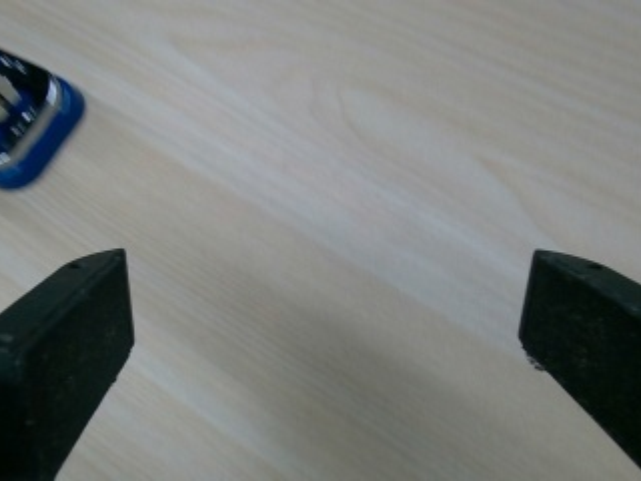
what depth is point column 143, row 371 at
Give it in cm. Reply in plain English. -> Relative to the camera, point column 143, row 371 sits at a depth of 16.1 cm.
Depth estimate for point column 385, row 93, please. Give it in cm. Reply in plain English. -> Seen from the camera, point column 385, row 93 lies at a depth of 20.3 cm.
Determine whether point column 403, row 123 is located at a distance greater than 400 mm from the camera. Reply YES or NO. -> NO
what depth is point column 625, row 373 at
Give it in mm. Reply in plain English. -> Point column 625, row 373 sits 74 mm from the camera.
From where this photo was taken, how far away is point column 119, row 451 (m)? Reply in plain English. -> Point column 119, row 451 lies at roughly 0.153 m from the camera.
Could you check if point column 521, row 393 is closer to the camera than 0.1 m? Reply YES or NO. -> NO
